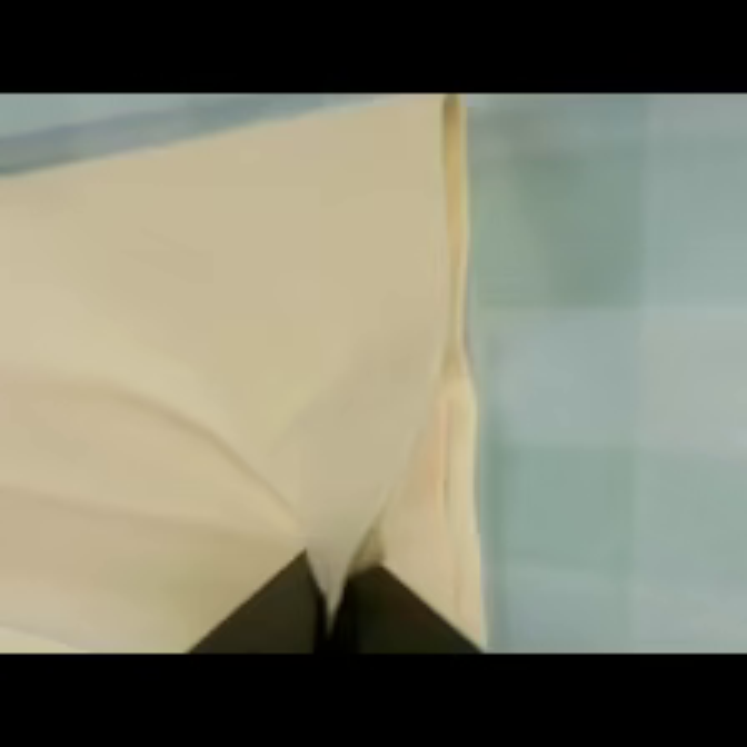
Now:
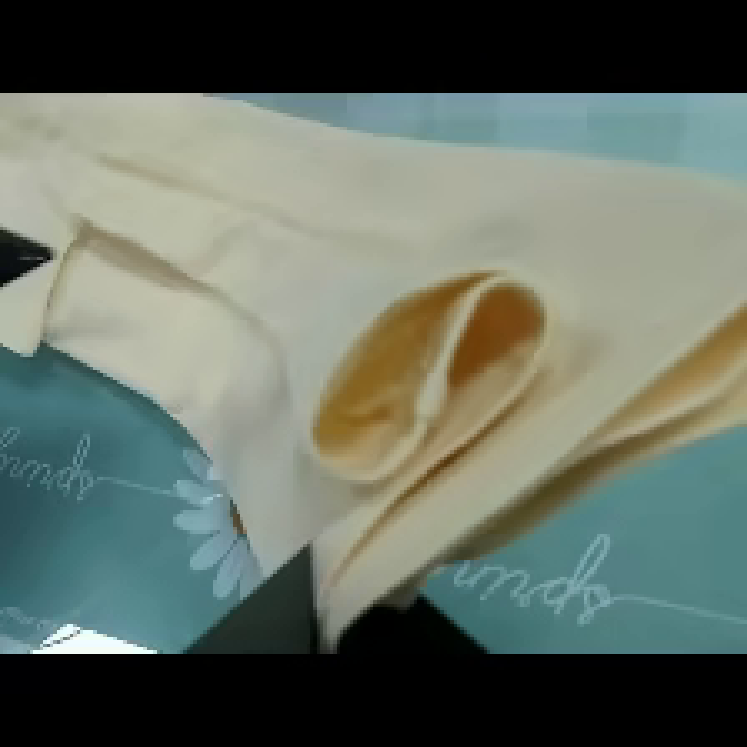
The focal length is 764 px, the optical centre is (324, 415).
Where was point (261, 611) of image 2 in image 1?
on the gripper
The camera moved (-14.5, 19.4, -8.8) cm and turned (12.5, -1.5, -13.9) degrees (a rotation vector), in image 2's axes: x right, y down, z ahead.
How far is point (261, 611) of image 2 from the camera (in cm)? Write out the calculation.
In image 1: it moves with the camera, so can't triangulate
Depth: about 14.8 cm
